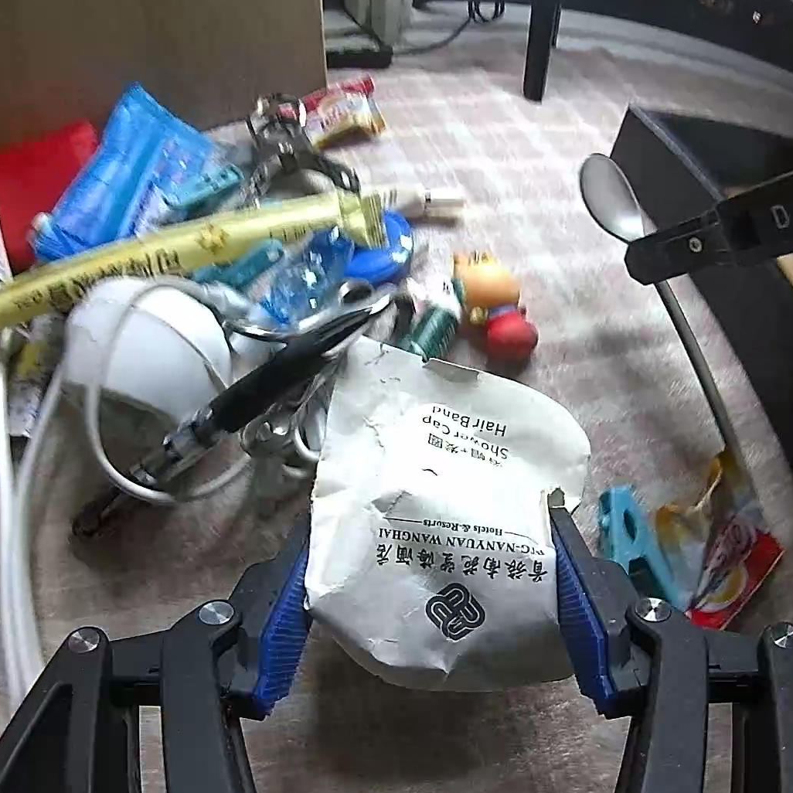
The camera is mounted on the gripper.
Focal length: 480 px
**Question:** If I pad the canvas so the blue clip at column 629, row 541 ends up centred, which side needs the extra padding, right or left?
**Answer:** Right

**Question:** To guide a person at the camera from the blue clip to the white shower cap packet at column 432, row 552, do I say go left or right?
**Answer:** Left

